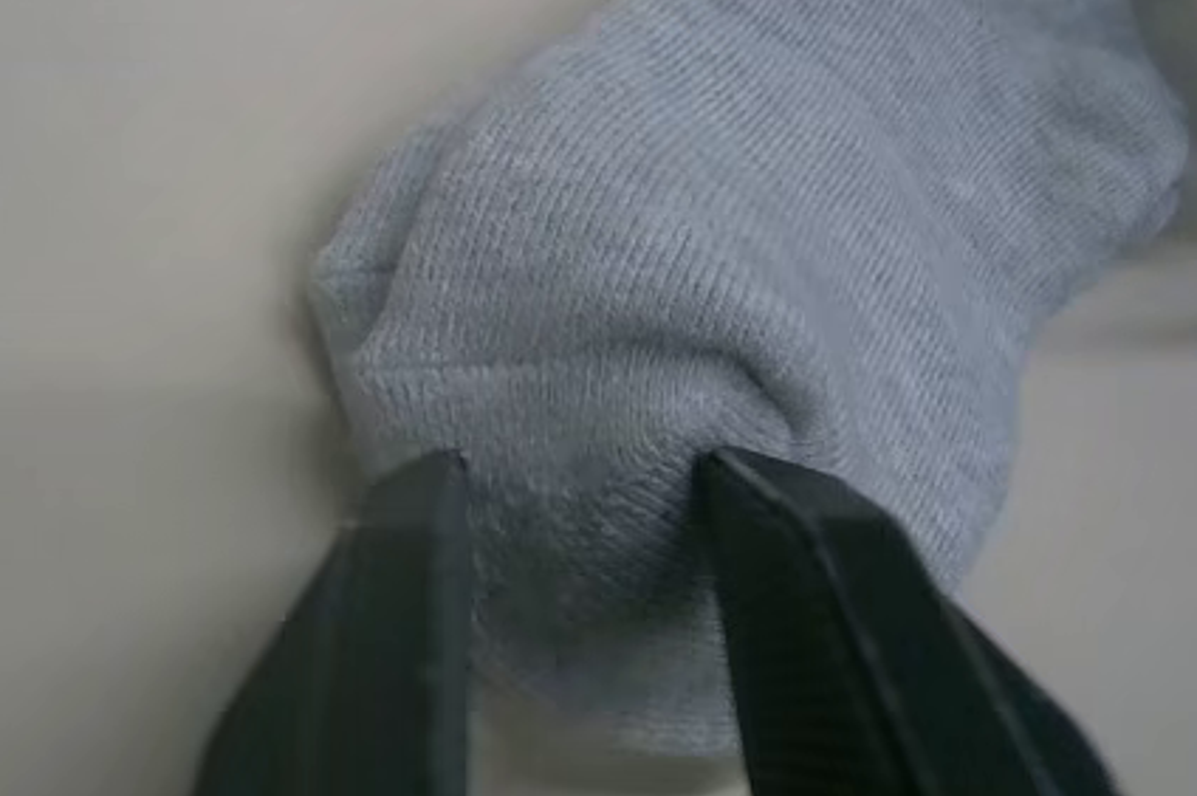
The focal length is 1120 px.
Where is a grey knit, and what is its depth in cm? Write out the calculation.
Pixel: (777, 213)
Edge pixels: (554, 46), (997, 505)
Span in pixels = √((997 − 554)² + (505 − 46)²) = 638 px
True span ≈ 7.4 cm
Distance = focal length × true span ÷ span in pixels = 1120 × 7.4 ÷ 638 = 13.0 cm
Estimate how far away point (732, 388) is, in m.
0.101
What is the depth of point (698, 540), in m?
0.097
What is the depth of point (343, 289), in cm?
11.4
